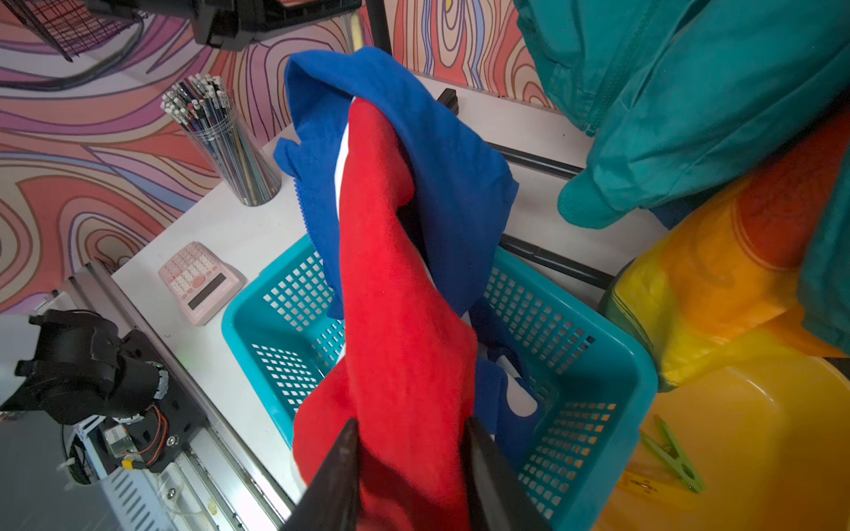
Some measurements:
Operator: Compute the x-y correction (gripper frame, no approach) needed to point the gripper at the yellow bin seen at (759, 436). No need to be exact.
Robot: The gripper should go 0.35m to the right and 0.19m down.
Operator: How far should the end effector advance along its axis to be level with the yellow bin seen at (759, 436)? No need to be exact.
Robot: 0.13m in the pointing direction.
